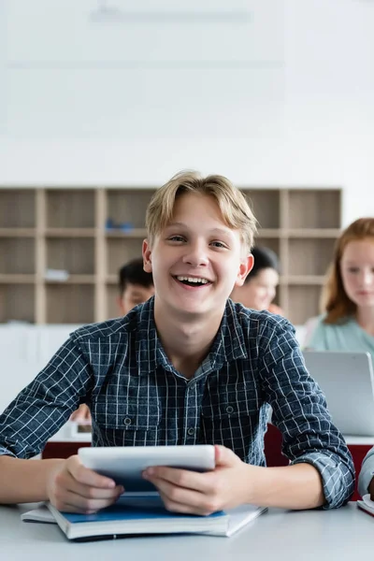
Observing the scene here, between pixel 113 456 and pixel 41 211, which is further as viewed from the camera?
pixel 41 211

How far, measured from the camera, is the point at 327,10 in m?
6.12

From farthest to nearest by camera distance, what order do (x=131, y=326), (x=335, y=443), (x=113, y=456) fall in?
(x=131, y=326)
(x=335, y=443)
(x=113, y=456)

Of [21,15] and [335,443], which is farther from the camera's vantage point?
[21,15]

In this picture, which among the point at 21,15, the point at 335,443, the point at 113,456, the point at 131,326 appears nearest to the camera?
the point at 113,456

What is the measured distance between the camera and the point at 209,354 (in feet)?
4.72

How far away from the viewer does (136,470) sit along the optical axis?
3.21 feet

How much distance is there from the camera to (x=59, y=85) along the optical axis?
5.88m

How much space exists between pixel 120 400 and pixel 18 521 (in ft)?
1.23

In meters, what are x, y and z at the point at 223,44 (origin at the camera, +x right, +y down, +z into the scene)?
(0.28, -1.82, 5.64)

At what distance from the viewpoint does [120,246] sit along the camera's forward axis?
20.5 ft

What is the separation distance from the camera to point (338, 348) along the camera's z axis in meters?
2.87

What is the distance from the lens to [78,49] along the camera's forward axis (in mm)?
5668

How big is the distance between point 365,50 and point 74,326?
336 centimetres

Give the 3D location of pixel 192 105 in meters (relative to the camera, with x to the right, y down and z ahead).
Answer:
(0.04, -1.44, 6.02)

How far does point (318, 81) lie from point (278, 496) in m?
5.59

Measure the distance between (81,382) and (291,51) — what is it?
534 cm

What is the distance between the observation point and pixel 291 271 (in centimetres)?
625

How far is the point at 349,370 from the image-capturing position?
73.3 inches

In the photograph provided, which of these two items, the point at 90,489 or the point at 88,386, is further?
the point at 88,386

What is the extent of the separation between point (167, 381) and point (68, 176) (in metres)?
5.02

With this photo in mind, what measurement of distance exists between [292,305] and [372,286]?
3.47 m

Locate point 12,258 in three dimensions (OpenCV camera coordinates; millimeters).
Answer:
(-1497, -189, 6301)
